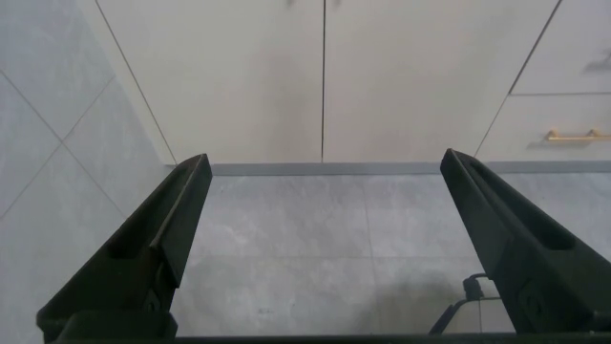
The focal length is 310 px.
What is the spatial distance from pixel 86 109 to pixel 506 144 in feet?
3.262

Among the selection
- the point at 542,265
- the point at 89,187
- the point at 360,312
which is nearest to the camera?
the point at 542,265

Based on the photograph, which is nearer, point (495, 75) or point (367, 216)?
point (495, 75)

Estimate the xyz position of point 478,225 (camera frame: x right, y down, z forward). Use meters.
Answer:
(0.056, 0.017, 0.099)

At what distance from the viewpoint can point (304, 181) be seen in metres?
1.004

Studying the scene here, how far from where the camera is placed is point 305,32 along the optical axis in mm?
594

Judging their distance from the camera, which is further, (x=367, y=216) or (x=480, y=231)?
(x=367, y=216)

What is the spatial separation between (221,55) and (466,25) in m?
0.485

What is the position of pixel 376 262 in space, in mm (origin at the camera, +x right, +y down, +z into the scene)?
(192, 239, 829)

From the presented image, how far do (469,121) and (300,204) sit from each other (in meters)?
0.514

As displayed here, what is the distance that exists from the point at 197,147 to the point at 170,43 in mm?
300

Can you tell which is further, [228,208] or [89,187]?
[228,208]

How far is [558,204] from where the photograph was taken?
36.28 inches

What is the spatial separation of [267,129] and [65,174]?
17.00 inches

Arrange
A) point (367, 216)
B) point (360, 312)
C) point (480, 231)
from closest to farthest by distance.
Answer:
point (480, 231) < point (360, 312) < point (367, 216)

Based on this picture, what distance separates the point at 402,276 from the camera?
2.635 feet

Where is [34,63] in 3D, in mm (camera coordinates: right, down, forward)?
(-421, -170, 471)

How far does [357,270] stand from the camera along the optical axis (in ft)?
2.671

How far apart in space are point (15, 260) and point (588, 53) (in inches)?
42.67

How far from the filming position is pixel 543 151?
0.842 metres

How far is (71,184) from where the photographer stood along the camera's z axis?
1.787 feet

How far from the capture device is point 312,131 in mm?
796

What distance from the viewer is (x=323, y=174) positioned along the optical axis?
102.0 cm
